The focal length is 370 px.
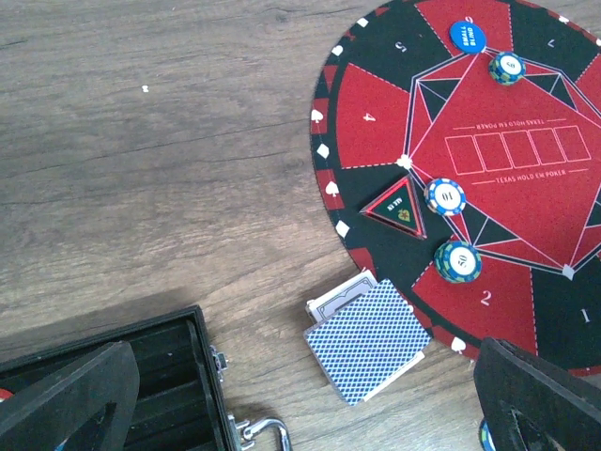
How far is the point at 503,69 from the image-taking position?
0.436 metres

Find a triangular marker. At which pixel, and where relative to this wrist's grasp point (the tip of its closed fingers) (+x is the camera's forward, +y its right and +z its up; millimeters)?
(395, 207), offset (272, 91, 56)

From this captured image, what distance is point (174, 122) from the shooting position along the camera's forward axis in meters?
0.362

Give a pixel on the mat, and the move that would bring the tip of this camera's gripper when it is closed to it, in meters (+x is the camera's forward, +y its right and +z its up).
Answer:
[488, 188], offset (0.302, 0.200, 0.078)

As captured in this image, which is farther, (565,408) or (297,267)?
(297,267)

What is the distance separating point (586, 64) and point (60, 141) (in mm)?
632

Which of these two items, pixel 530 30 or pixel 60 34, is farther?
pixel 530 30

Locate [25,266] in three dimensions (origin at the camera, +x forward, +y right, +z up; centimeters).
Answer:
(30.1, -23.0, -3.1)

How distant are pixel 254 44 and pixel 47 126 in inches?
8.83

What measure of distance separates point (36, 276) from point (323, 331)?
0.240 m

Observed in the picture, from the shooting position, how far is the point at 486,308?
1.163ft

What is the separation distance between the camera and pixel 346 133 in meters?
0.388

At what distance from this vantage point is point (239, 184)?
35.4cm

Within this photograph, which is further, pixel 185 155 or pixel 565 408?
pixel 185 155

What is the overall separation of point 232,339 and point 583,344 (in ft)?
1.122

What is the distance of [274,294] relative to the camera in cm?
32.8

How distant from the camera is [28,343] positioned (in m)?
0.285

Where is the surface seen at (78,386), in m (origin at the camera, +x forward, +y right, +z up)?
(0.072, -0.044, -0.031)

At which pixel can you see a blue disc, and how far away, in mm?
(467, 36), 458 mm

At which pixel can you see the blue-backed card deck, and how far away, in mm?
(368, 340), 292 mm

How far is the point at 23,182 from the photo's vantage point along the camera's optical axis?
1.052 feet
